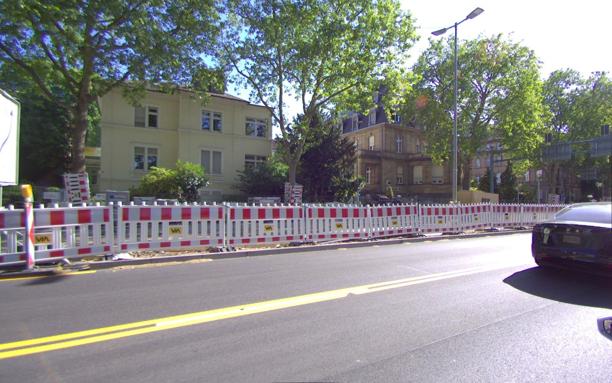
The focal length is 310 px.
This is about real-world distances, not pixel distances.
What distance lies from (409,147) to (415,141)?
187cm

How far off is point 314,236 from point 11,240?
39.5ft

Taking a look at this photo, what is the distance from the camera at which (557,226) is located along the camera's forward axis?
5.63m

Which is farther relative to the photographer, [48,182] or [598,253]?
[48,182]

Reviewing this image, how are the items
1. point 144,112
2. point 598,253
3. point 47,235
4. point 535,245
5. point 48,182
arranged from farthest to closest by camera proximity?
point 48,182, point 144,112, point 47,235, point 535,245, point 598,253

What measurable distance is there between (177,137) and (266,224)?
13099mm

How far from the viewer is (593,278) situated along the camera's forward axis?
5806 mm

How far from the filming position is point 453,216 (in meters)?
11.7

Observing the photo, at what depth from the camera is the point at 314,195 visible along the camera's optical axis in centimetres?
2869

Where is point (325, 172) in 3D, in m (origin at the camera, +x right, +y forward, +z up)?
(1.60, 28.95, 1.85)

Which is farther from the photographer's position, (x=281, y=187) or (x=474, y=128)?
(x=474, y=128)

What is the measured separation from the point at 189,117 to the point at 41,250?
2340 cm

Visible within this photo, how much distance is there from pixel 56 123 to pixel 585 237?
219 feet

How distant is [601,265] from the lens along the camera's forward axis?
5.09 metres

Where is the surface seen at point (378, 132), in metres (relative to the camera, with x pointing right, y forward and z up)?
(9.38, 41.78, 7.82)

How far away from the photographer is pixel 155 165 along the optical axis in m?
27.3

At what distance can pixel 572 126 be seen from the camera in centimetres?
3778

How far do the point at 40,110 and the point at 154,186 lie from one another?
48.5m

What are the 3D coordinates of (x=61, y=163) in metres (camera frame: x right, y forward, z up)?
(-41.85, 53.25, 4.85)

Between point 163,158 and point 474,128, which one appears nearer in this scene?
point 163,158

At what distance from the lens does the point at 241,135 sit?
2960cm

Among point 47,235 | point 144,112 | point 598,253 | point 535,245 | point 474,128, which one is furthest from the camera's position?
point 474,128

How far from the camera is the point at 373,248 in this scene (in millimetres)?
9112
